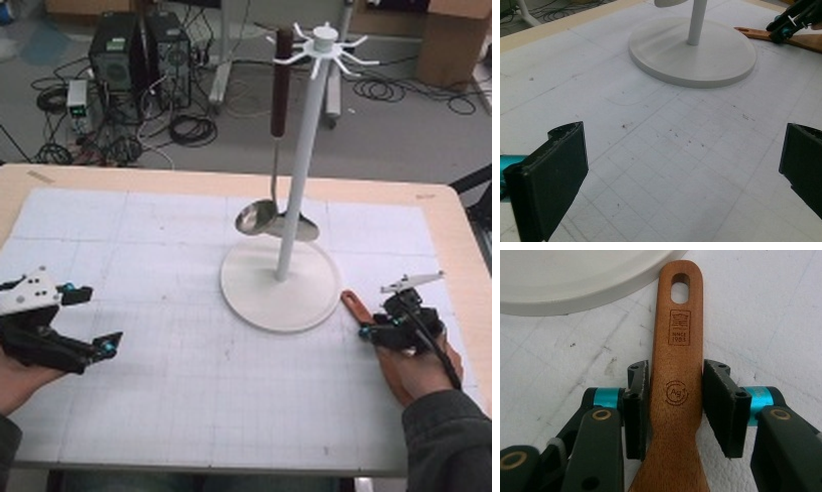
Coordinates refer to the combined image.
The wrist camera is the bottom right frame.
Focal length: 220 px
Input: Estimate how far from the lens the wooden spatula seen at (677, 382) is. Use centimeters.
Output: 8.8 centimeters
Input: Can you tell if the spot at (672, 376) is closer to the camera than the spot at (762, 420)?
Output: No
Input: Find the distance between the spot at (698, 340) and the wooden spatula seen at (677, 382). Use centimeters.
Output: 2.1 centimeters
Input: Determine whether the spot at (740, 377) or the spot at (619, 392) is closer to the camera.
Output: The spot at (619, 392)
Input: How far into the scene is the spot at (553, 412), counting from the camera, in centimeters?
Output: 10.5 centimeters
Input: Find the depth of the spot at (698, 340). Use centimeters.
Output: 9.4 centimeters
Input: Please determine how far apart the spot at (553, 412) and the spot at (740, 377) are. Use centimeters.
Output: 9.4 centimeters
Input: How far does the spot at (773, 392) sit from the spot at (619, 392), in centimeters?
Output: 5.3 centimeters
